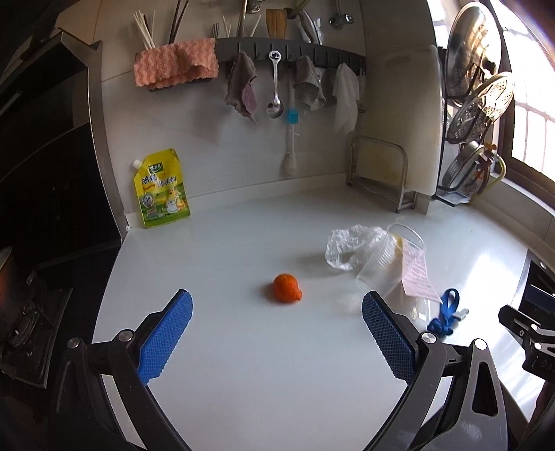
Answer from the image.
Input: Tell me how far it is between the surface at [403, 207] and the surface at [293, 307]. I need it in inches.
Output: 15.8
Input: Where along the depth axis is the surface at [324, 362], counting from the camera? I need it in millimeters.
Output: 195
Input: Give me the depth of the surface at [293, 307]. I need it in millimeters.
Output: 265
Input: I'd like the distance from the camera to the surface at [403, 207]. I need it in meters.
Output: 0.477
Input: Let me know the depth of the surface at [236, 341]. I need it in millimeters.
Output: 222
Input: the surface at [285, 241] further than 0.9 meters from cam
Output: No
